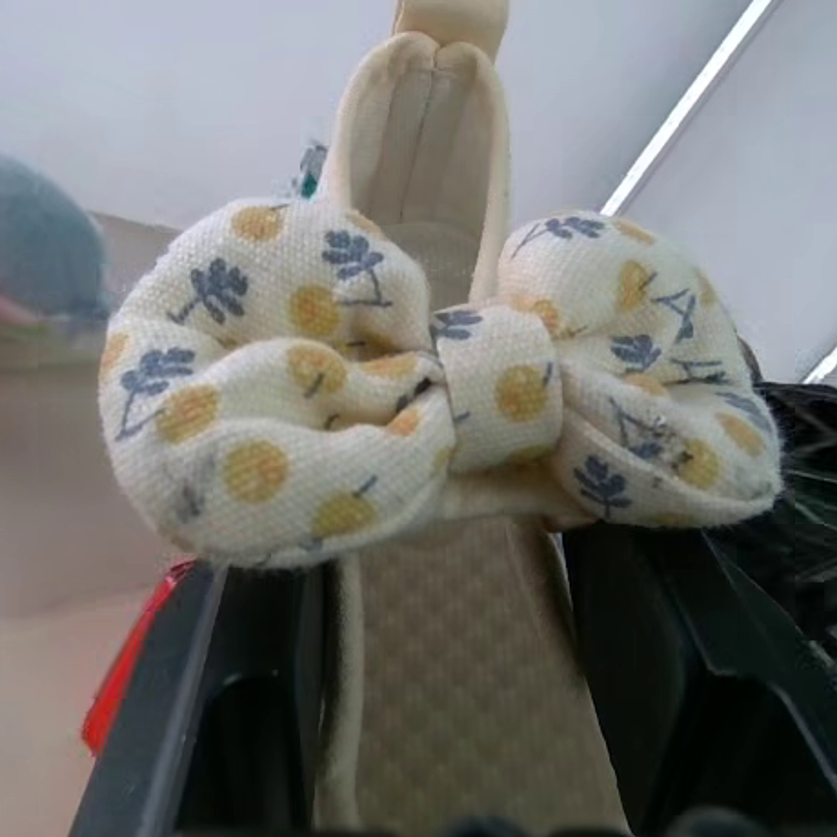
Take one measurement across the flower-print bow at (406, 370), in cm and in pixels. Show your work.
Physical size ≈ 6.3 cm
Opposite edges: (101, 399), (735, 339)
Size in pixels = sqrt((735 - 101)^2 + (399 - 339)^2) = 637 px
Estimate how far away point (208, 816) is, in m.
0.063
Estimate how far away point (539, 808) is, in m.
0.091
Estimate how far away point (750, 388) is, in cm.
7.2
